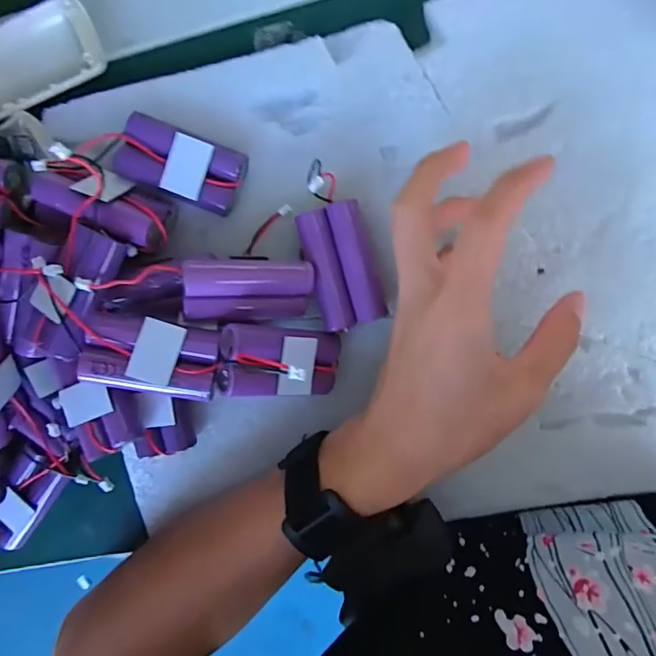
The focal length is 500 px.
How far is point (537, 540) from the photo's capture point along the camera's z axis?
0.280 metres

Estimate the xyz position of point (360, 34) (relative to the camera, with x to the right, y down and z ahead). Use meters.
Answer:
(0.018, -0.159, 0.270)

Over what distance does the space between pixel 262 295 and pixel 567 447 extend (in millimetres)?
186

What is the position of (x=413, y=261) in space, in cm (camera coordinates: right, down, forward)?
(3.8, -2.9, 22.1)

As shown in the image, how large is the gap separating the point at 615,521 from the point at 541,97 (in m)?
0.265

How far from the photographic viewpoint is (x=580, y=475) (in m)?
0.275

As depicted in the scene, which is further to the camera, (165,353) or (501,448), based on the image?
(501,448)

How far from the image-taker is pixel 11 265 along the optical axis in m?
0.270

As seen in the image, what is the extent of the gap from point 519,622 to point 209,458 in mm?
192

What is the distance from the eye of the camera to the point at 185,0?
28.4 cm

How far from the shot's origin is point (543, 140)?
26.4 centimetres

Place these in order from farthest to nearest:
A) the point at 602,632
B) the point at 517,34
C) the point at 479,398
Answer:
1. the point at 517,34
2. the point at 602,632
3. the point at 479,398

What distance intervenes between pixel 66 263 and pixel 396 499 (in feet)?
0.656

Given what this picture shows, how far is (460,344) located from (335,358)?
8.9 centimetres

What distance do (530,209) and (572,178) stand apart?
2.6cm

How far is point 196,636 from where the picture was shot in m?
0.275

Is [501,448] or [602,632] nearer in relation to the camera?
[602,632]

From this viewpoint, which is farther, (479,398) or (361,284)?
(361,284)

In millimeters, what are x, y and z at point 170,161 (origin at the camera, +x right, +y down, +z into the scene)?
(-83, -88, 265)

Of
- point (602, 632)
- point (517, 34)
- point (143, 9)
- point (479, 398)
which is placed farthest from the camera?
point (143, 9)

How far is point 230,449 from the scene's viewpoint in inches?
11.82

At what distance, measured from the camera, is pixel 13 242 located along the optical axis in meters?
0.266

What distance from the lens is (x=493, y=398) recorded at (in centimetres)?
21.2
